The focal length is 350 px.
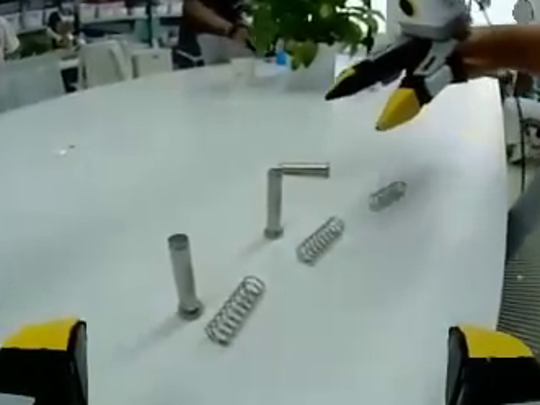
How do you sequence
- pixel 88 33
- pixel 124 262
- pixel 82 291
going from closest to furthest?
pixel 82 291
pixel 124 262
pixel 88 33

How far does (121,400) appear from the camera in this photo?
15.2 cm

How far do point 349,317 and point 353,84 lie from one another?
0.271 metres

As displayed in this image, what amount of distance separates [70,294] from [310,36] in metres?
0.787

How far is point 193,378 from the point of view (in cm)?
17.2

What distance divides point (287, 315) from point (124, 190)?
9.78 inches

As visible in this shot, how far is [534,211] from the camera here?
0.286 metres

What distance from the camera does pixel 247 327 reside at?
208mm

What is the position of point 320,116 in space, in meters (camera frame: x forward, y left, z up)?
(0.645, -0.097, 0.164)

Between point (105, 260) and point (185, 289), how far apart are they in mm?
101

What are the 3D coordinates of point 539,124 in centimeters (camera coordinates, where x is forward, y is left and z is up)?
(237.0, -243.9, 63.2)

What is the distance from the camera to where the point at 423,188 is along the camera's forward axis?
1.221 ft

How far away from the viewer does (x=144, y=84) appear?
1.032 metres

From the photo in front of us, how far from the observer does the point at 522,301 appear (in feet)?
0.748

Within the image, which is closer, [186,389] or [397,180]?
[186,389]

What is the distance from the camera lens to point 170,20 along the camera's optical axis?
12.180 feet

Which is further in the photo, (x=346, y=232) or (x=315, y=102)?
(x=315, y=102)

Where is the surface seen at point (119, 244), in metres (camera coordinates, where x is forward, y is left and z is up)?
(0.279, 0.130, -0.038)

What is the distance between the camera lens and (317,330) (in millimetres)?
205

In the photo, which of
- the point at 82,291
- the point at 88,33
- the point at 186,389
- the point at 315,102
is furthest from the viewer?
the point at 88,33

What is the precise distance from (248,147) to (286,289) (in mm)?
291

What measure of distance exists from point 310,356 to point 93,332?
137 millimetres

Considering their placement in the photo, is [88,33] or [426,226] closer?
[426,226]
